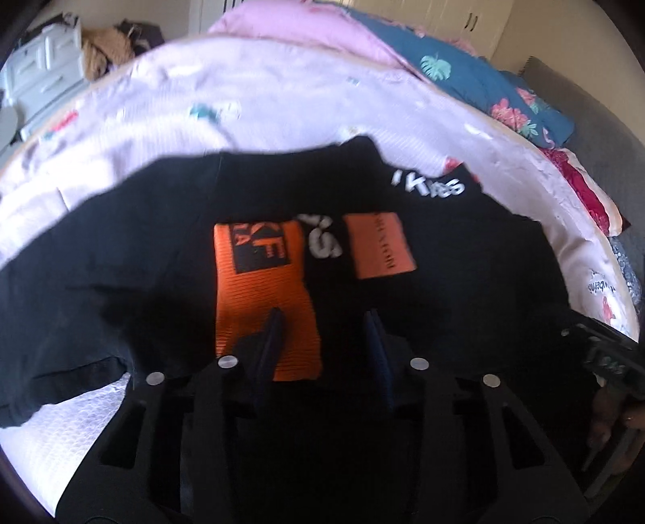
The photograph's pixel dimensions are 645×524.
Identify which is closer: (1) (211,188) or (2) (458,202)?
(1) (211,188)

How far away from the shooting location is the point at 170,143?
175 millimetres

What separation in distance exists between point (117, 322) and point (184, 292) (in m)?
0.038

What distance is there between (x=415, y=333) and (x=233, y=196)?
0.442 feet

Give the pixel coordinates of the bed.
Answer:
(281, 100)

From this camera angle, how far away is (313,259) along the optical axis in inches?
5.39

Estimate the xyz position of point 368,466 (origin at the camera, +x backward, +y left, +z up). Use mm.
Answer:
(-81, -21, -95)

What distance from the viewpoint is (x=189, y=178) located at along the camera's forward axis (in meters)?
0.143

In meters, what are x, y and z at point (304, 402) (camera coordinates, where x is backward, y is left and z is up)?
(-0.097, 0.008, -0.065)

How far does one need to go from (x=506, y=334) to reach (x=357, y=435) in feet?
0.412

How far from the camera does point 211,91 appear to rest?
252mm

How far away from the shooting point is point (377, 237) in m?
0.160

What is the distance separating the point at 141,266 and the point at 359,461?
5.67 inches

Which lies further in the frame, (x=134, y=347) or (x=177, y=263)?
(x=177, y=263)

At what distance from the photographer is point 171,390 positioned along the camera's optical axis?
0.060 m

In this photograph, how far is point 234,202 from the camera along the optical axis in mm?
143

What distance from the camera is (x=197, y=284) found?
11.2 centimetres

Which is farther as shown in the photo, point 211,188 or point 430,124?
point 430,124
